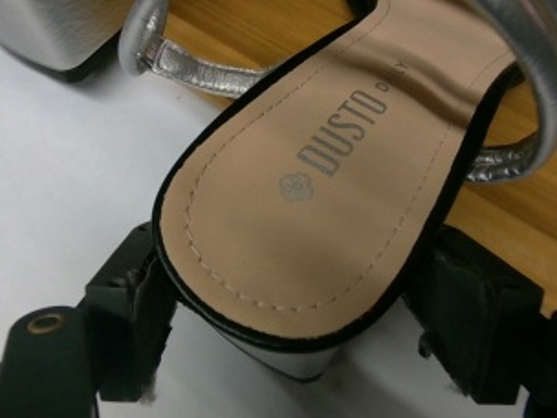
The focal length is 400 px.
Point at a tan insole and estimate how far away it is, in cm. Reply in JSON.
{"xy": [303, 191], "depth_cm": 8.0}
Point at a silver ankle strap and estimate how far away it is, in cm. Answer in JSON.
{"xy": [541, 24], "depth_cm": 6.7}
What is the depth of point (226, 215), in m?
0.078
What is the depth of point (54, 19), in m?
0.137
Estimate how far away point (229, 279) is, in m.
0.072
